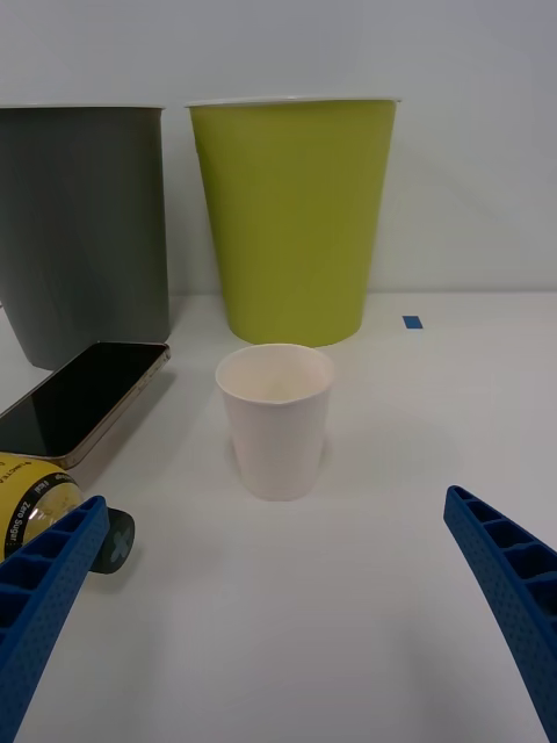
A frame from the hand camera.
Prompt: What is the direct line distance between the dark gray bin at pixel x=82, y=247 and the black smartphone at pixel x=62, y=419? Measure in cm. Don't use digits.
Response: sixteen centimetres

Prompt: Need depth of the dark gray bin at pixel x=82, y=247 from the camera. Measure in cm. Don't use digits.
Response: thirty-nine centimetres

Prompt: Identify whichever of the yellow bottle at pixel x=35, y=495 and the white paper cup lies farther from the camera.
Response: the white paper cup

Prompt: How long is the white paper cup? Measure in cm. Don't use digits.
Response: ten centimetres

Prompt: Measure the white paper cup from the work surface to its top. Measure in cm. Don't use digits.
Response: eight centimetres

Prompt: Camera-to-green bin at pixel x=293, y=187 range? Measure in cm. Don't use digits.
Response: thirty-nine centimetres

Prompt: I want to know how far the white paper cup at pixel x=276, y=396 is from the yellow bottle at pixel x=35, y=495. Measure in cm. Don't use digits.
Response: sixteen centimetres

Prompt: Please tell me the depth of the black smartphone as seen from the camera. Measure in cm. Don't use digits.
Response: thirty centimetres

